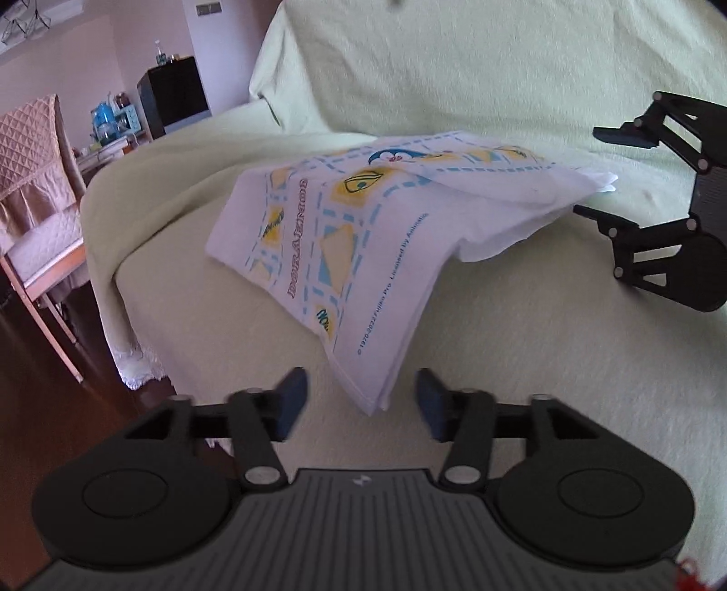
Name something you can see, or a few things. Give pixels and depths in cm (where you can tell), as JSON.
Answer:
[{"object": "pale green sofa cover", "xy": [500, 341], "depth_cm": 17.5}, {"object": "shopping bag", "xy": [363, 218]}]

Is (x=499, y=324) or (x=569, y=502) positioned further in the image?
(x=499, y=324)

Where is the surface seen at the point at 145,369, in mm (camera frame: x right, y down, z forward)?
(-531, 168, 669)

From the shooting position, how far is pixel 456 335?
0.609 feet

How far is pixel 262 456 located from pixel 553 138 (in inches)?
21.11

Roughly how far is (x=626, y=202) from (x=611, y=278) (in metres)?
0.17

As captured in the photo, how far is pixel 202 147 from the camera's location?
1.747 feet

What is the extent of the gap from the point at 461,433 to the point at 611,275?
0.20m

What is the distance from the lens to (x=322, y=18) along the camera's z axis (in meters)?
0.51

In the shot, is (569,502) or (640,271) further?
(640,271)

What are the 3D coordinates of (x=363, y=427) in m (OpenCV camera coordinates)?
(-0.002, 0.063, 0.159)

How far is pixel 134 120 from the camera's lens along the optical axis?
2003mm

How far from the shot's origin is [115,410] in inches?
27.47

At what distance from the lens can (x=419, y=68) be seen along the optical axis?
46.7 centimetres

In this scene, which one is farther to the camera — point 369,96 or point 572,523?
point 369,96

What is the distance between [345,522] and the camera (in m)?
0.05

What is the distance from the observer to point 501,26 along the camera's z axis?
13.97 inches

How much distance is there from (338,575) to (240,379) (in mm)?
191
